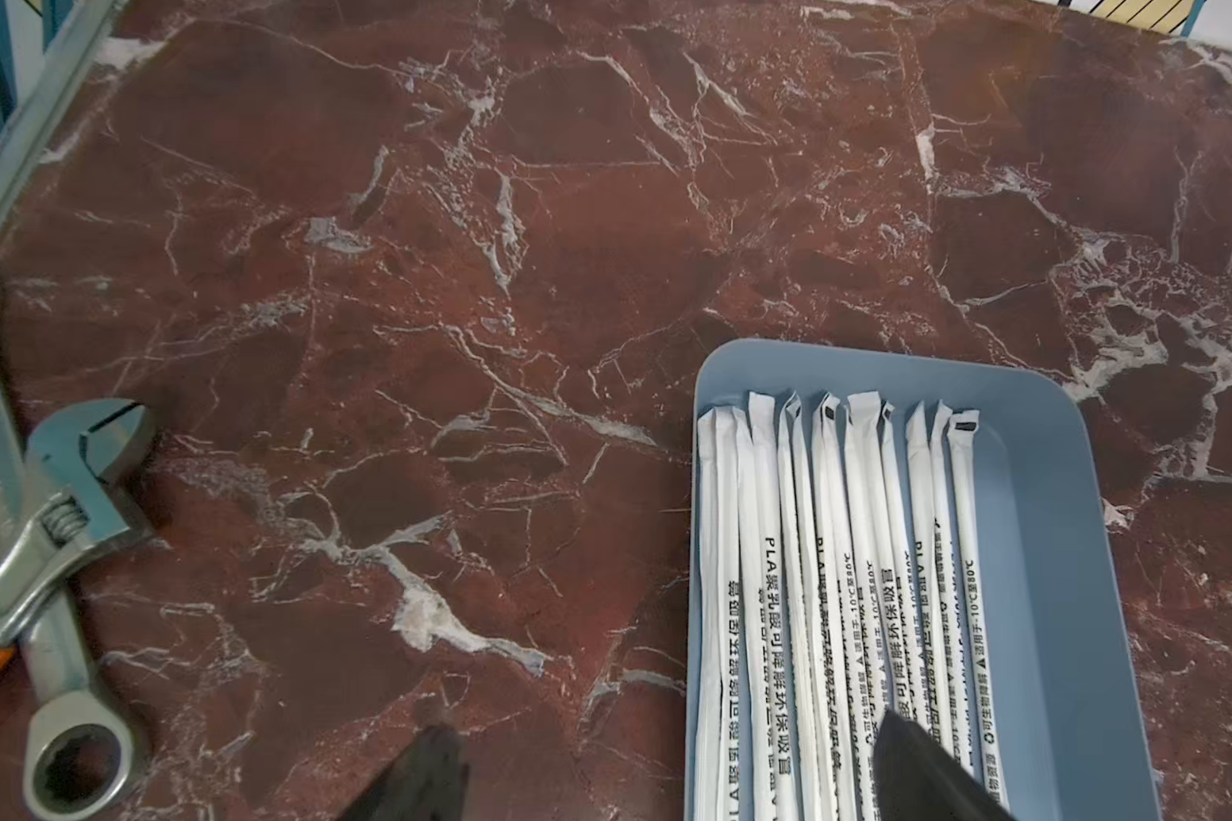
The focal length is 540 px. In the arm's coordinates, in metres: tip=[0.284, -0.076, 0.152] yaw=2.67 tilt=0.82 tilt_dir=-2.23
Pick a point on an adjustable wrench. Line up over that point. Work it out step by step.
Adjustable wrench: pixel (73, 496)
Where the gripper would land: (607, 682)
Error right in the picture ≈ -0.203 m
Error up in the picture ≈ 0.065 m
Picture right, in the arm's axes = (cos(yaw), sin(yaw)) = (cos(2.67), sin(2.67)) = (-0.891, 0.454)
Picture up, in the arm's axes = (-sin(yaw), cos(yaw)) = (-0.454, -0.891)
Move = error right · picture right + error up · picture up = -0.203 · (-0.891, 0.454) + 0.065 · (-0.454, -0.891) = (0.151, -0.150) m
Target = tip + move = (0.284, -0.076) + (0.151, -0.150) = (0.435, -0.226) m
Distance to move = √(0.151² + (-0.150)²) = 0.213 m
Lined up already (within 0.02 m)? 0.213 ≥ 0.02, so no
